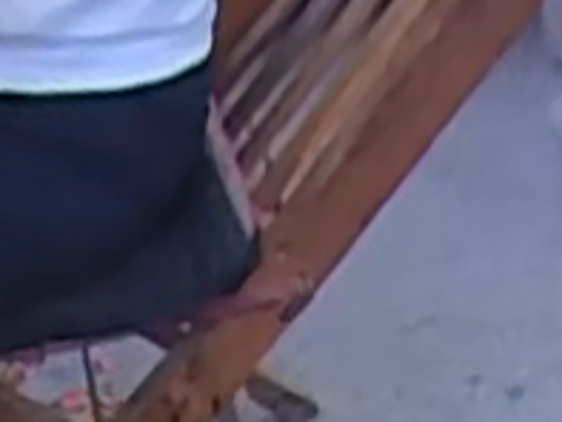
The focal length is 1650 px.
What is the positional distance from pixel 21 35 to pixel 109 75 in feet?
0.20

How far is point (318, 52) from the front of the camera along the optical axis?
1.11 m

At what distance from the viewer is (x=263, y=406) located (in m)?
1.36

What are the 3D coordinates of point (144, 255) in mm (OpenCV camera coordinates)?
(-79, 26, 966)

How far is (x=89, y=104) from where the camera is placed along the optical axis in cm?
94.2

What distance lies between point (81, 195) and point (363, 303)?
1.912 ft

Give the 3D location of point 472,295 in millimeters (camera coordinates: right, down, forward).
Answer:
(182, 80, 1565)

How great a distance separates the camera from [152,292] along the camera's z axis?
3.188 feet

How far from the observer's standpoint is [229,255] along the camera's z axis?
38.73 inches

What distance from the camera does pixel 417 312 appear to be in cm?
152.1

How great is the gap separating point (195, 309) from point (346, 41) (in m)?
0.23

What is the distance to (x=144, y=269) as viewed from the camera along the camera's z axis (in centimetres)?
96.2

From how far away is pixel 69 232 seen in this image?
0.95 m

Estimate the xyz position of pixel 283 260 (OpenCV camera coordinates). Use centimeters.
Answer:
(0.2, 2.9, 96.7)

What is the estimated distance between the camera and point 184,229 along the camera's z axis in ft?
3.22
